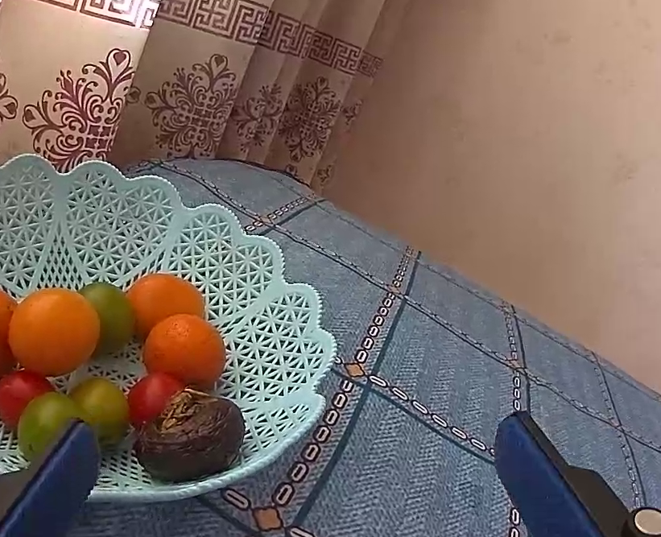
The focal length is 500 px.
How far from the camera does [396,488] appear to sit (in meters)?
0.235

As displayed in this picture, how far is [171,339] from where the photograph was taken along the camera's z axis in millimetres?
207

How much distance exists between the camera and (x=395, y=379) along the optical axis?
31.1 cm

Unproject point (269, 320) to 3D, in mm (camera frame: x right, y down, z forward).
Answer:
(-32, 27, 256)

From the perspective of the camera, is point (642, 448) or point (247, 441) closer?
point (247, 441)

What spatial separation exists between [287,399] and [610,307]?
1121 mm

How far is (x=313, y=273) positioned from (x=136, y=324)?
173 mm

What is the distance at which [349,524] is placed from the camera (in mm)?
202

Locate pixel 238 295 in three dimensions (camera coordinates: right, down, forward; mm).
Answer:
(-51, 15, 274)

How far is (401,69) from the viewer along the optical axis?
1.073 m

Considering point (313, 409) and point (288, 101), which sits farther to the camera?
point (288, 101)

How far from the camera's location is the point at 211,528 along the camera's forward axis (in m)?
0.173

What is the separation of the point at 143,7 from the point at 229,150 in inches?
12.34

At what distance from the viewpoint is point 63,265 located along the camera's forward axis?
254 mm

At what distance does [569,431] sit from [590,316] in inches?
34.38

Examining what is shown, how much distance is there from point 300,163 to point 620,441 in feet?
2.123

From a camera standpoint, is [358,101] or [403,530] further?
[358,101]

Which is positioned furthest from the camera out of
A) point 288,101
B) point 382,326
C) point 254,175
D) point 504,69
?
point 504,69

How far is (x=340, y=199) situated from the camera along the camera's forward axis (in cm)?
120.4

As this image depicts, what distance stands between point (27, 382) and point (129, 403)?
4.4 cm

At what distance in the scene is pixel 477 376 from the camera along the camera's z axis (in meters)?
0.364

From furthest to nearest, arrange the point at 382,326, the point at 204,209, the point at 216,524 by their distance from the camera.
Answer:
the point at 382,326, the point at 204,209, the point at 216,524

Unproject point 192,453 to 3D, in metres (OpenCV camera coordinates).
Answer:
(-0.045, 0.062, 0.152)
